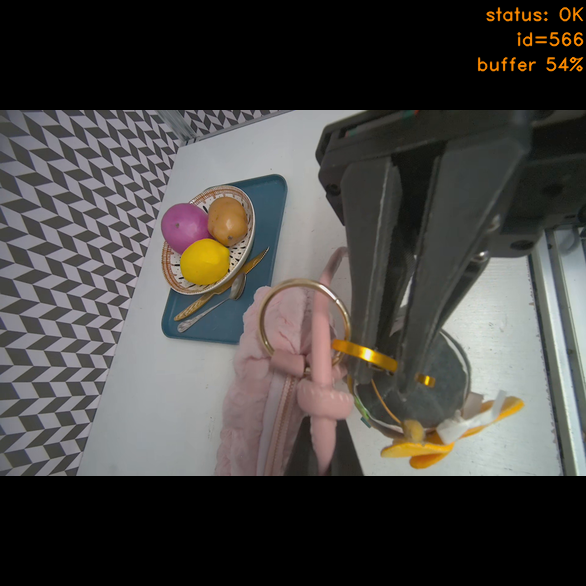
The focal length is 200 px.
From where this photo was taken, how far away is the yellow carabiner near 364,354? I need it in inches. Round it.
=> ~3 in.
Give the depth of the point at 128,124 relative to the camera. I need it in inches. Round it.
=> ~17 in.
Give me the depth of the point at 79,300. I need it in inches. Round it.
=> ~15 in.
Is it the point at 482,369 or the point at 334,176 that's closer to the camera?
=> The point at 334,176.
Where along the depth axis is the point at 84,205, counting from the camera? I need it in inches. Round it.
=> ~15 in.
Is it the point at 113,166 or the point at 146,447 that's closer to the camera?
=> The point at 146,447.
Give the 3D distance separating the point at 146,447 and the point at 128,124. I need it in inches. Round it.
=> ~23 in.
